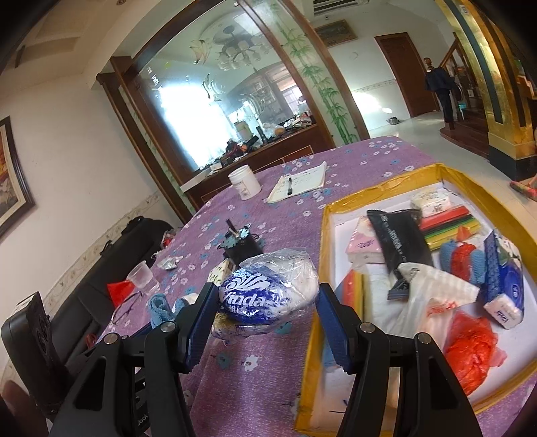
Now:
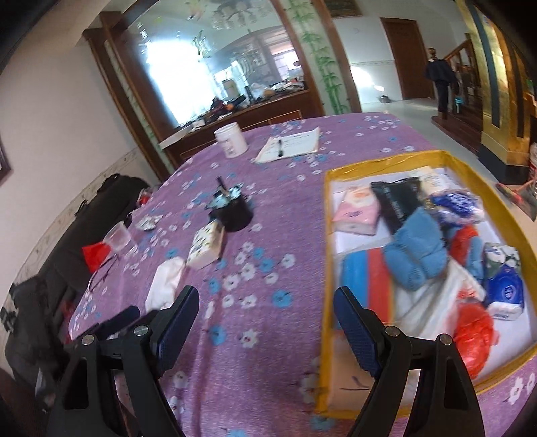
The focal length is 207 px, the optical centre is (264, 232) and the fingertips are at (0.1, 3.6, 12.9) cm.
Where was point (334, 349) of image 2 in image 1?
[324, 373]
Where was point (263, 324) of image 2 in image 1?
[264, 350]
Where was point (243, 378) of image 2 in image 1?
[242, 398]
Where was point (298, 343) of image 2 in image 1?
[294, 367]
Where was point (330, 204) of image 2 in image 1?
[330, 237]
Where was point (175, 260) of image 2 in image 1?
[192, 296]
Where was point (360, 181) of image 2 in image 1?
[359, 211]
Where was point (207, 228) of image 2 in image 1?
[219, 267]
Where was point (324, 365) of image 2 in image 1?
[306, 381]
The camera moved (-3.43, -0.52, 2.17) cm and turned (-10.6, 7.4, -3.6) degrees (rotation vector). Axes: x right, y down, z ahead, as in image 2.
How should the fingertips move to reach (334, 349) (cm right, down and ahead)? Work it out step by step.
In image 1: (324, 373)
Lens distortion: large, but it has little effect on this depth
With the camera's turn undone = (324, 373) rotated by (10.6, -7.4, 3.6) degrees = (285, 322)
Shift in x = 285 − 334 = -49 px
Pixels from centre = 285 − 264 = 21 px
Depth = (focal length × move right − pixels from centre × move ahead) / shift = (207 × (-3.43) − 21 × 2.17) / (-49) = (-710.01 − 45.57) / (-49) = -755.58 / (-49) = 15.4 cm
Right of the camera ≈ 6.2 cm
Down from the camera ≈ 10.3 cm
Offset = (right, down, depth) − fingertips = (6.2, 10.3, 15.4) − (0.1, 3.6, 12.9) = (6.1, 6.7, 2.5) cm
Is that point where the fingertips would close? no
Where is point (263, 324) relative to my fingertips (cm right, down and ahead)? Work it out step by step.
In image 1: (264, 350)
Lens distortion: large, but it has little effect on this depth
With the camera's turn undone = (264, 350) rotated by (10.6, -7.4, 3.6) degrees = (232, 303)
Shift in x = 232 − 263 = -31 px
Pixels from centre = 232 − 264 = -32 px
Depth = (focal length × move right − pixels from centre × move ahead) / shift = (207 × (-3.43) − (-32) × 2.17) / (-31) = (-710.01 − (-69.44)) / (-31) = -640.57 / (-31) = 20.7 cm
Right of the camera ≈ -0.2 cm
Down from the camera ≈ 9.9 cm
Offset = (right, down, depth) − fingertips = (-0.2, 9.9, 20.7) − (0.1, 3.6, 12.9) = (-0.3, 6.3, 7.8) cm
Is that point where the fingertips would close? no
